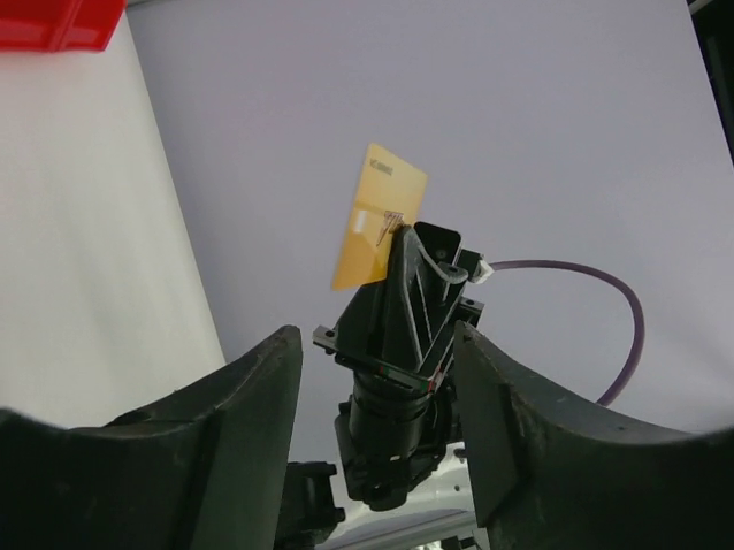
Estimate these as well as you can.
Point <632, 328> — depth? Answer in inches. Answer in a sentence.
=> Measured from the camera, point <632, 328> is 31.2 in away.
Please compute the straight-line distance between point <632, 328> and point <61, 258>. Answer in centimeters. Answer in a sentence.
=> The actual distance between point <632, 328> and point <61, 258> is close to 85.0 cm.
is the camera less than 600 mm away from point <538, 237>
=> no
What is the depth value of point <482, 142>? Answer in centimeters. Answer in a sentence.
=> Point <482, 142> sits 77.3 cm from the camera.
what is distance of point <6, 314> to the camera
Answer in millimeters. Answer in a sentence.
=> The depth of point <6, 314> is 320 mm.
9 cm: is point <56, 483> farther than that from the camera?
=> no
